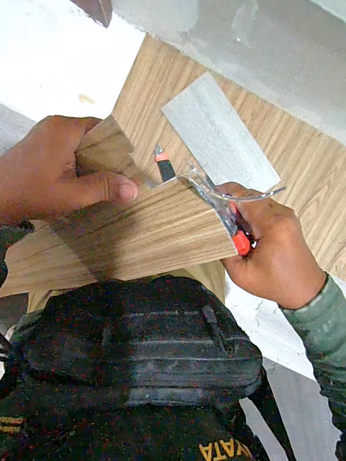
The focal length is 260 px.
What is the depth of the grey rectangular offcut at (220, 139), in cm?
67.1
